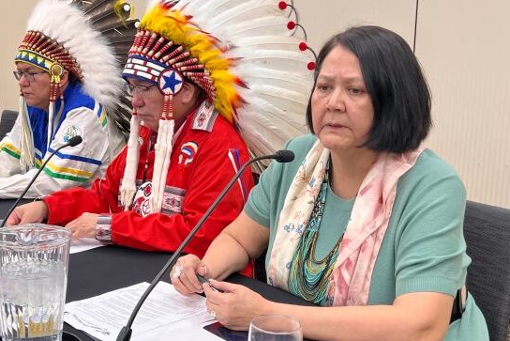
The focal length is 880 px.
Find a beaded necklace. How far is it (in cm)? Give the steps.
Position in the image: (306, 259)
Endpoints: (307, 299), (328, 162)
Size in pixels = √((328 − 307)² + (299 − 162)²) = 139 px
True size ≈ 29.8 cm
Depth = focal length × true size ÷ size in pixels = 880 × 29.8 ÷ 139 = 188.7 cm
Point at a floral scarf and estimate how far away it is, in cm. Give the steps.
Position in the image: (356, 228)
Endpoints: (287, 288), (384, 153)
Size in pixels = √((384 − 287)² + (288 − 153)²) = 166 px
True size ≈ 34.6 cm
Depth = focal length × true size ÷ size in pixels = 880 × 34.6 ÷ 166 = 183.4 cm
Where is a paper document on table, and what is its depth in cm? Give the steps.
Position in the image: (148, 317)
Endpoints: (64, 316), (204, 308)
Size in pixels = √((204 − 64)² + (316 − 308)²) = 140 px
True size ≈ 28.1 cm
Depth = focal length × true size ÷ size in pixels = 880 × 28.1 ÷ 140 = 176.6 cm
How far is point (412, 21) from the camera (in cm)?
282.8
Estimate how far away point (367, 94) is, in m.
1.82
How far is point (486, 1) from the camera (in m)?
2.60
